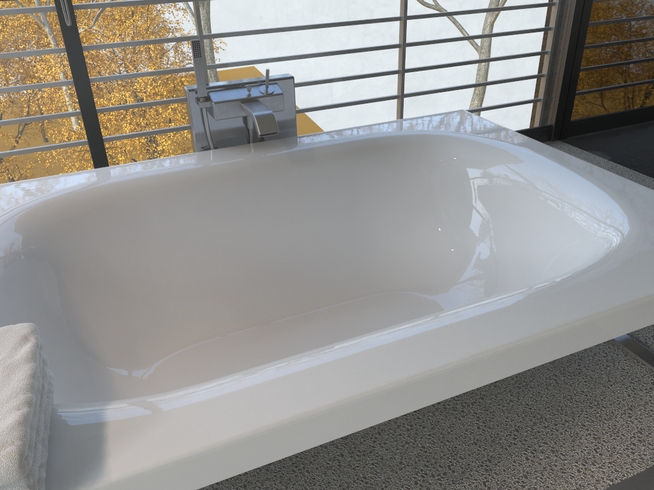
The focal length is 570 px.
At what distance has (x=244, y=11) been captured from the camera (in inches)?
152

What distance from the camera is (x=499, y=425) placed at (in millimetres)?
1535

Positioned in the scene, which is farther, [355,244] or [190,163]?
[355,244]

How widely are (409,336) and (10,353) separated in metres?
0.68

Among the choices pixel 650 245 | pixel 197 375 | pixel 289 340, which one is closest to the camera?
pixel 650 245

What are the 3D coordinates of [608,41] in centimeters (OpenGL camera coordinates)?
(151, 106, -303)

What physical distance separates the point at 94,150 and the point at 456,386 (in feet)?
6.46

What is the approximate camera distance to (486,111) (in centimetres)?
495

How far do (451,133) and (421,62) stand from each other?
256cm

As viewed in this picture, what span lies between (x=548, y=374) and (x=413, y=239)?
0.67 meters

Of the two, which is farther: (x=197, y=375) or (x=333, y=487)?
(x=197, y=375)

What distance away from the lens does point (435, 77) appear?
457 cm

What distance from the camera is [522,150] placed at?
6.42 ft

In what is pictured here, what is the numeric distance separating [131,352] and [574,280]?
1269 millimetres

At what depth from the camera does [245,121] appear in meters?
2.10

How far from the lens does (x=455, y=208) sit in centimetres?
209

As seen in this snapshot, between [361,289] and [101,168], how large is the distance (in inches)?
38.9

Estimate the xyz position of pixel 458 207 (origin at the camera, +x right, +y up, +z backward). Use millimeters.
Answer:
(482, 116, -2081)

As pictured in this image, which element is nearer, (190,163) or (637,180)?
(190,163)

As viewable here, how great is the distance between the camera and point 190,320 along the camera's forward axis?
1865mm

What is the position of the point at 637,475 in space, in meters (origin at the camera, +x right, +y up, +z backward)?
(0.76, -0.58, -1.39)

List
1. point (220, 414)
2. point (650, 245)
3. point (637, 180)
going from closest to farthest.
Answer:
point (220, 414)
point (650, 245)
point (637, 180)

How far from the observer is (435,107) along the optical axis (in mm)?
4663
